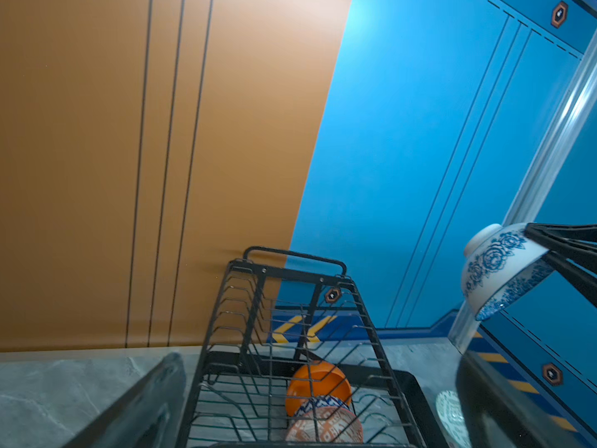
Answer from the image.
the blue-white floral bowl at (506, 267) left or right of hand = right
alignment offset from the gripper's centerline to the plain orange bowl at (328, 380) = right: 14 millimetres / down: 359 millimetres
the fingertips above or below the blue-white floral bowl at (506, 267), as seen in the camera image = below
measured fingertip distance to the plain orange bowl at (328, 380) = 429 millimetres
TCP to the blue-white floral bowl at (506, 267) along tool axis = 138 millimetres
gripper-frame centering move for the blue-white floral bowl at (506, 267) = right: 167 millimetres / down: 69 millimetres
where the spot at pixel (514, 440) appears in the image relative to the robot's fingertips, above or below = below
